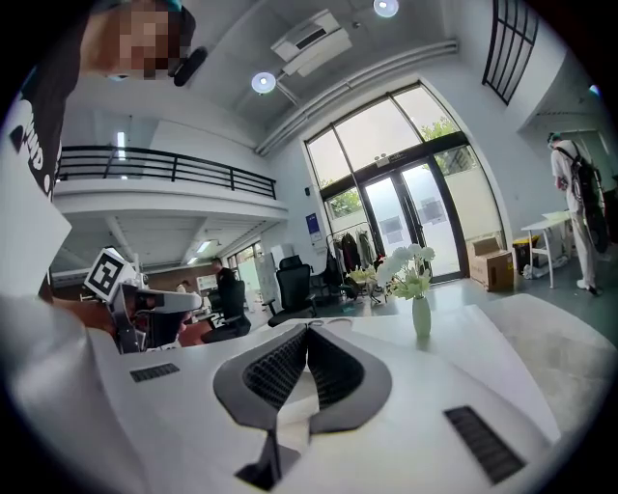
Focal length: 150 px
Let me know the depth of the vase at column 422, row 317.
The camera sees the vase at column 422, row 317 at a depth of 0.35 m.
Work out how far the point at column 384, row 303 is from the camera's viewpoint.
The point at column 384, row 303 appears at a camera distance of 2.45 m.
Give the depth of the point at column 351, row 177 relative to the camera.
Relative to the camera, the point at column 351, row 177 sits at a depth of 3.17 m.
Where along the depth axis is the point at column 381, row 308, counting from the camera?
From where the picture was taken, the point at column 381, row 308 is about 2.29 m away.
